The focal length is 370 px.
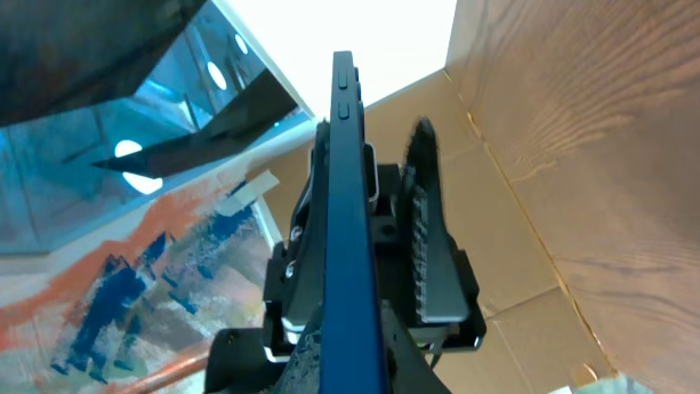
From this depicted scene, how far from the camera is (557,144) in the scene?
1.914ft

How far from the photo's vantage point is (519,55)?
571 mm

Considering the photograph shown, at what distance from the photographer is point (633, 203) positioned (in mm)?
473

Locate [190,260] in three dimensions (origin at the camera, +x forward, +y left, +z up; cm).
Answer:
(96.8, 42.3, -16.9)

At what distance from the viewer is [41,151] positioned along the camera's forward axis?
71.5 cm

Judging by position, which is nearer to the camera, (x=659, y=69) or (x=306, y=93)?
(x=659, y=69)

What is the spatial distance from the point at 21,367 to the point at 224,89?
96.9 centimetres

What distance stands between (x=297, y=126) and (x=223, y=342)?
0.789m

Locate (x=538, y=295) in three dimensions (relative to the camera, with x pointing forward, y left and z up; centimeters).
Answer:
(87.8, -44.3, -23.1)

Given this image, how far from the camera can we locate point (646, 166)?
0.418 m

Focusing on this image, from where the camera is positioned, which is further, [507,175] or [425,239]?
[507,175]

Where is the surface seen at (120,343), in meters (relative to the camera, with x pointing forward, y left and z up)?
(0.966, 0.611, -0.389)

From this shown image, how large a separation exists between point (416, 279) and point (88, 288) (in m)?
1.145

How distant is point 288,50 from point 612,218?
0.575 metres

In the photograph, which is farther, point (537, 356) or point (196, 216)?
point (196, 216)

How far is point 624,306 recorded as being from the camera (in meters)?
0.628

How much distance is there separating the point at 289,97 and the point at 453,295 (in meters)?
0.796

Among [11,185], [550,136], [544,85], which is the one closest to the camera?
[544,85]

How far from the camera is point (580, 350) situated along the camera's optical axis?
2.808 feet

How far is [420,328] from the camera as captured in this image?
152 millimetres

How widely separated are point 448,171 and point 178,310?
0.783m

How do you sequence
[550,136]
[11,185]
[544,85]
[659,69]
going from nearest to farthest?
[659,69]
[544,85]
[550,136]
[11,185]

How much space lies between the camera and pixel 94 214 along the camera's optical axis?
101.1 centimetres
